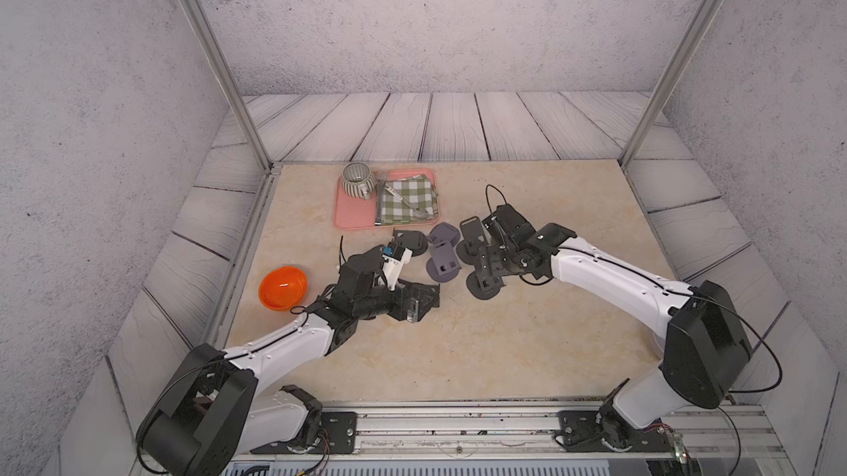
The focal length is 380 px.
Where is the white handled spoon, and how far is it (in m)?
(422, 213), 1.078 m
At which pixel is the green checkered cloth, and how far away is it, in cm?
(418, 191), 114.4 cm
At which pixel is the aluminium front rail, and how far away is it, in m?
(734, 437), 0.742 m
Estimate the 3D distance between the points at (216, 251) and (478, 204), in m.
0.729
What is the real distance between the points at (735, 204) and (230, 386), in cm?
101.4
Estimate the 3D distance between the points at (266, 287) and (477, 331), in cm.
51.0
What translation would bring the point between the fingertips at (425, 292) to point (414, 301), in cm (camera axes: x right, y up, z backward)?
-2.1, 0.9, 10.0
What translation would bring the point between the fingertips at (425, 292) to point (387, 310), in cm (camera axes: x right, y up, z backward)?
-7.5, -1.2, 8.7
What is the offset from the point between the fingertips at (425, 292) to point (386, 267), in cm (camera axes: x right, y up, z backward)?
-7.9, 6.9, 6.4
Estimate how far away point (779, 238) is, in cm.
73.0
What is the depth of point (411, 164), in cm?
124.9
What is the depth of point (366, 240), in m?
1.047
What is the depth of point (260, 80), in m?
1.047
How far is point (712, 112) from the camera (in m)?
0.897
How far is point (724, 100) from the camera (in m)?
0.858
